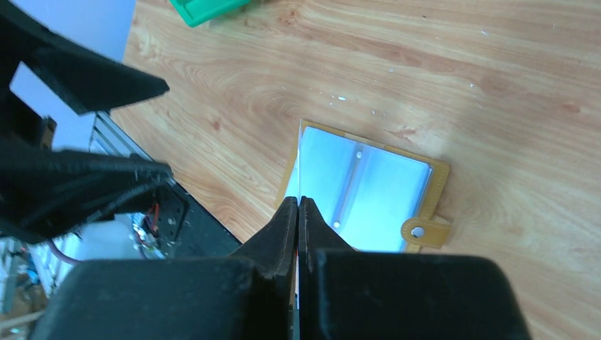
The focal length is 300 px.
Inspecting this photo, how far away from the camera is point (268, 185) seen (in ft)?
1.192

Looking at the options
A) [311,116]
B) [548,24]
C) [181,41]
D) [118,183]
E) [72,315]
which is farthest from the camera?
[181,41]

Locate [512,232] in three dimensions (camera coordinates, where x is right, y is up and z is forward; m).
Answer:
(0.155, -0.047, 0.218)

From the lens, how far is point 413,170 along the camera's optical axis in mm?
253

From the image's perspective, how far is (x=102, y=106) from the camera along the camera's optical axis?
0.791 ft

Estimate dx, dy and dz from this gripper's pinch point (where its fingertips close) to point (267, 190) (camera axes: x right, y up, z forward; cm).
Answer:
(-3.0, -0.8, 21.5)

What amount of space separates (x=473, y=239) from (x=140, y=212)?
1.533 feet

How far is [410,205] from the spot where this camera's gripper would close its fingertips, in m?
0.145

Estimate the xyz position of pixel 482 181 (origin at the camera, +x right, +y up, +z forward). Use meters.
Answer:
(0.141, -0.010, 0.230)

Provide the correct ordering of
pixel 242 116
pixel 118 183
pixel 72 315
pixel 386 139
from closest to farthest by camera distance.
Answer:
1. pixel 72 315
2. pixel 118 183
3. pixel 386 139
4. pixel 242 116

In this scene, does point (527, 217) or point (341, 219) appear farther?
point (341, 219)

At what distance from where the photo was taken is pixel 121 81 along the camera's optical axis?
0.756ft

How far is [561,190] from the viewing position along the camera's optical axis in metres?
0.202

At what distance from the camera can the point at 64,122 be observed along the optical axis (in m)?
0.643

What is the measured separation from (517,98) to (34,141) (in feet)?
1.132

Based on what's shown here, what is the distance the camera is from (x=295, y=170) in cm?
33.4

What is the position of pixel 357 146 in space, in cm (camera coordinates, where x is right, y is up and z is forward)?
(5.6, 2.1, 28.5)

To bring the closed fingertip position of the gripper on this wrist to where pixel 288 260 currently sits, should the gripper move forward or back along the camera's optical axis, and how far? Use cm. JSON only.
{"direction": "back", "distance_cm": 7.5}

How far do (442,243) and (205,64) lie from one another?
38.7 centimetres

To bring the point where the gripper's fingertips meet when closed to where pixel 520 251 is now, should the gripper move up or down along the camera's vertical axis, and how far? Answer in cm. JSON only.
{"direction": "down", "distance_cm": 4.2}

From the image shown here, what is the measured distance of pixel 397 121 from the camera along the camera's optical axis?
271mm

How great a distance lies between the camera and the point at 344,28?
1.004 ft

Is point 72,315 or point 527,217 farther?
point 527,217

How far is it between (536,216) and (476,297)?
0.765 ft

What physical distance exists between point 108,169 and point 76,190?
0.076ft

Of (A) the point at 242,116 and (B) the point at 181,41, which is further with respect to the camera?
(B) the point at 181,41

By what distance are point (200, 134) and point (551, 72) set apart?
0.400 metres
